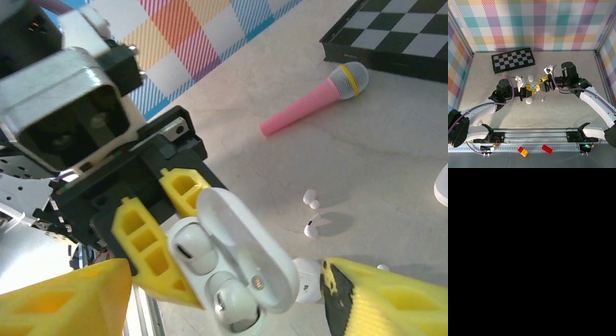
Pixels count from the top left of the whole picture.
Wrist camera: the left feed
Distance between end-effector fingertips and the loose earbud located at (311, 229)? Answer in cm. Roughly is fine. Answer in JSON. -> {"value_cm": 27}
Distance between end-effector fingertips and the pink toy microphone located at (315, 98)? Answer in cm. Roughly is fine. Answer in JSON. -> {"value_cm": 39}
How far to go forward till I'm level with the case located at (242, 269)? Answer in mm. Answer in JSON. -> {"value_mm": 17}
